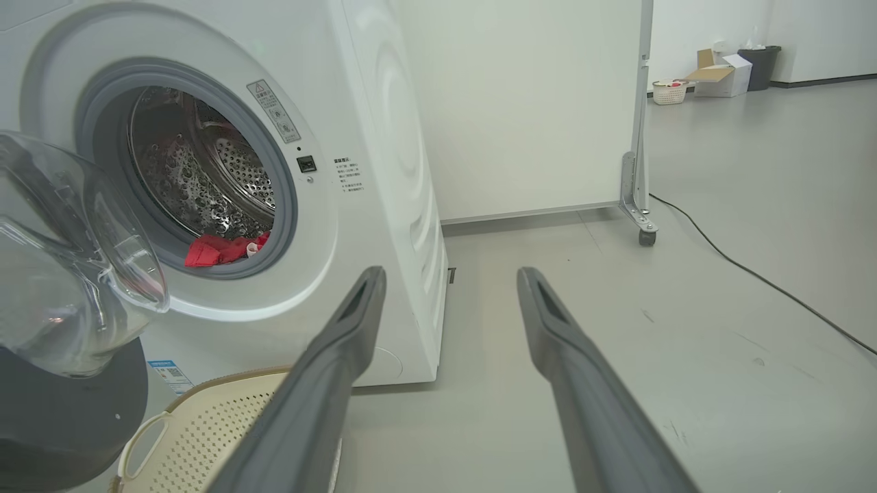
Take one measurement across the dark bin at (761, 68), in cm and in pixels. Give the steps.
True size ≈ 24.8 cm
Edge pixels: (759, 50), (764, 89)
Size in pixels = √((764 − 759)² + (89 − 50)²) = 39 px
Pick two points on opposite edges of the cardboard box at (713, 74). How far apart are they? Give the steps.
True size ≈ 33.4 cm
Edge pixels: (694, 71), (748, 81)
Size in pixels = √((748 − 694)² + (81 − 71)²) = 55 px
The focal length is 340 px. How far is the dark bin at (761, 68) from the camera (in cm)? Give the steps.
Distance = focal length × true size / size in pixels = 340 × 24.8 / 39 = 216.2 cm
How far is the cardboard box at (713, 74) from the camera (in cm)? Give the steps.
Distance = focal length × true size / size in pixels = 340 × 33.4 / 55 = 206.5 cm
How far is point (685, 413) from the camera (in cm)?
51.4
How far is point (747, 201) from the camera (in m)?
1.018
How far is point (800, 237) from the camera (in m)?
0.814
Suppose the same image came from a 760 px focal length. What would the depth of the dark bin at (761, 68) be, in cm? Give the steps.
Distance = focal length × true size / size in pixels = 760 × 24.8 / 39 = 483.3 cm
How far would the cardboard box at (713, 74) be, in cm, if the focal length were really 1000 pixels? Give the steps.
Distance = focal length × true size / size in pixels = 1000 × 33.4 / 55 = 607.3 cm
